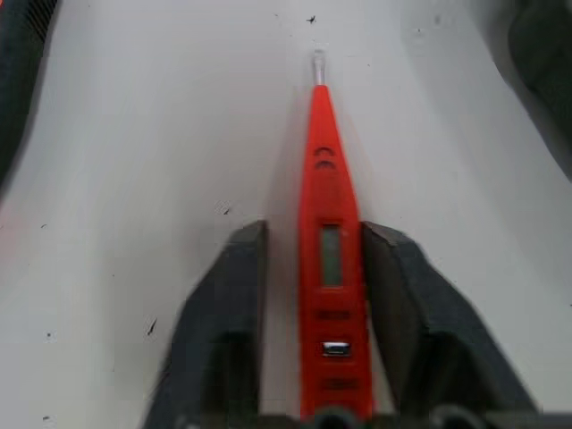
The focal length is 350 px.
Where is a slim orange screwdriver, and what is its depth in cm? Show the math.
Location: (326, 242)
Opposite edges: (299, 236), (360, 234)
Size in the image = sqrt((360 - 299)^2 + (236 - 234)^2) = 61 px
Physical size ≈ 1.7 cm
Depth = focal length * physical size / size in the image = 350 * 1.7 / 61 = 9.8 cm
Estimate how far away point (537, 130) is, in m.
0.113
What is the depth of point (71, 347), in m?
0.094
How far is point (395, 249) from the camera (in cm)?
7.9
